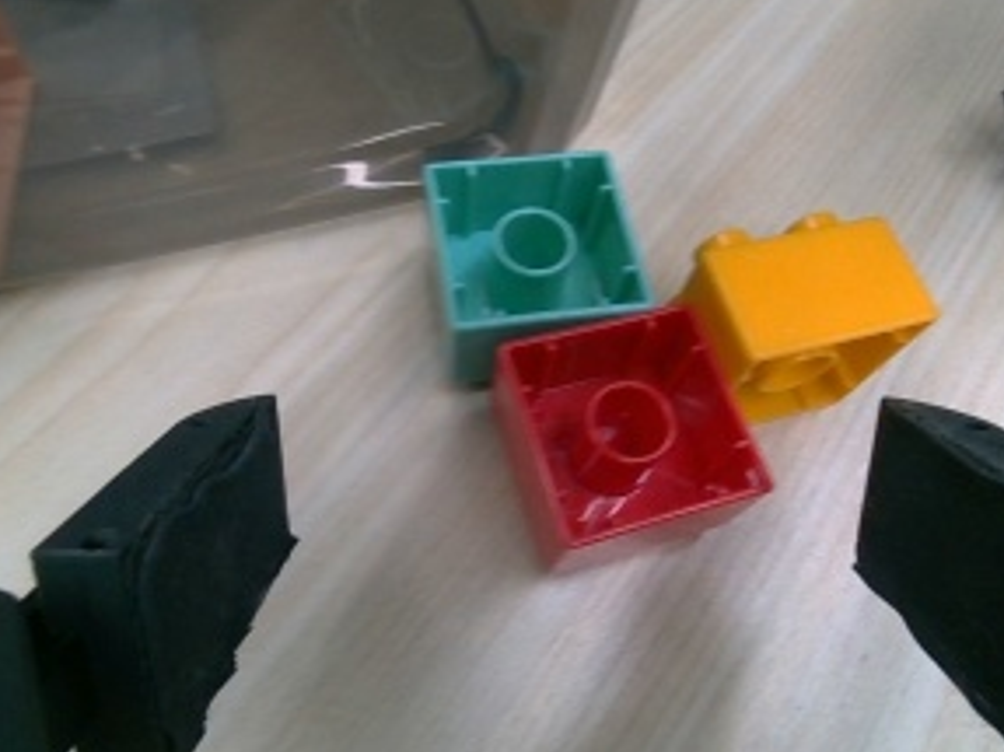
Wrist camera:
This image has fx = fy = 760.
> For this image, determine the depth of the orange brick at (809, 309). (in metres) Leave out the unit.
0.111
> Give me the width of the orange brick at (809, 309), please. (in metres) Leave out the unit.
0.034
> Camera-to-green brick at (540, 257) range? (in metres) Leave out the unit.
0.130
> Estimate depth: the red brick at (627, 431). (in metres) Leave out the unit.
0.117
